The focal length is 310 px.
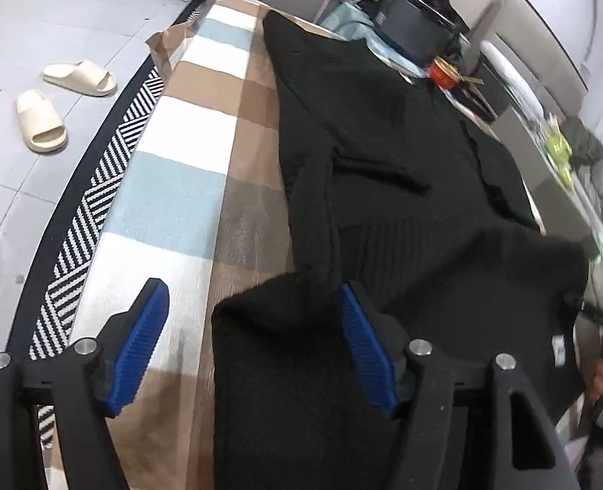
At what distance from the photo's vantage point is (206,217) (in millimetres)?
191

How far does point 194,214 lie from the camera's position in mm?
187

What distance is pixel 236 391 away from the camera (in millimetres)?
140

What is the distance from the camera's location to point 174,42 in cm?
41.9

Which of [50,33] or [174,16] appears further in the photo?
[174,16]

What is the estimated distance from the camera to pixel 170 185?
18.8cm

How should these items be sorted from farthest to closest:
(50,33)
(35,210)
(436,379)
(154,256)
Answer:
(50,33)
(35,210)
(154,256)
(436,379)

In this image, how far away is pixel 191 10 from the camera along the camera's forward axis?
128.4 cm

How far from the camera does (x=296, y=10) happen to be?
4.185 feet

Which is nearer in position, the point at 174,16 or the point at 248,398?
the point at 248,398

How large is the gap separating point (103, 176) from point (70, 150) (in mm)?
139

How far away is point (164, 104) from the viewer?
0.22 metres

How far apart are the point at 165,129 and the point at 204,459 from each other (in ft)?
0.71

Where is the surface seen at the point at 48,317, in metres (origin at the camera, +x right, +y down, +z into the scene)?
(-0.490, 0.166, 0.466)

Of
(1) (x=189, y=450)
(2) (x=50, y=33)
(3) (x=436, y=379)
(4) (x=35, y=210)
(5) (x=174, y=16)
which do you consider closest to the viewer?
(3) (x=436, y=379)

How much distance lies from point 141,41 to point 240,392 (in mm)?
1409

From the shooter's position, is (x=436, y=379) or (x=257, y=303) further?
(x=257, y=303)

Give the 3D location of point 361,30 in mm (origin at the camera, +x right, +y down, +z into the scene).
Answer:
(258, -777, 963)

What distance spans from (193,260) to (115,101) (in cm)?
91.3

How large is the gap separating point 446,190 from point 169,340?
313mm

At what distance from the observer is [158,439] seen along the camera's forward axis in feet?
0.39

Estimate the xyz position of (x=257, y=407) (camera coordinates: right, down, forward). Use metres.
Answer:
(-0.018, 0.081, 0.141)

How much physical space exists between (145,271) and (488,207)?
0.40 metres
